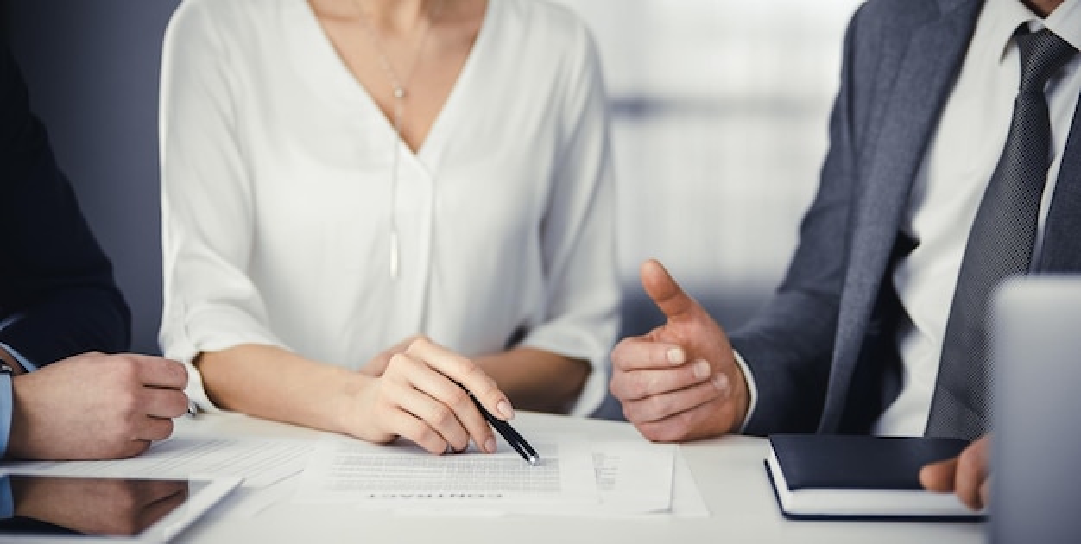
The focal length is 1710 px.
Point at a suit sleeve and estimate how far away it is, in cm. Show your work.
Position in the image: (807, 290)
Edges: (772, 432), (852, 28)
Apparent size = √((852 - 772)² + (432 - 28)²) = 412 px
True size ≈ 38.4 cm
Distance = focal length · true size / apparent size = 1710 · 38.4 / 412 = 159.4 cm
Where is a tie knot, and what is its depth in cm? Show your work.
Position in the image: (1042, 57)
Edges: (1024, 90), (1054, 33)
Apparent size = √((1054 - 1024)² + (90 - 33)²) = 64 px
True size ≈ 5.3 cm
Distance = focal length · true size / apparent size = 1710 · 5.3 / 64 = 141.6 cm
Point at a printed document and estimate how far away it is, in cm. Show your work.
Position in the image: (494, 479)
Edges: (301, 479), (670, 479)
Apparent size = 670 - 301 = 369 px
True size ≈ 26.2 cm
Distance = focal length · true size / apparent size = 1710 · 26.2 / 369 = 121.4 cm
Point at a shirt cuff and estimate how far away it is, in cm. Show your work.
Position in the image: (750, 391)
Edges: (736, 351), (746, 427)
Apparent size = √((746 - 736)² + (427 - 351)²) = 77 px
True size ≈ 6.5 cm
Distance = focal length · true size / apparent size = 1710 · 6.5 / 77 = 144.4 cm
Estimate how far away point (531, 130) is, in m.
1.716
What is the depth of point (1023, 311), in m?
0.916
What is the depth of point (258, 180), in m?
1.629
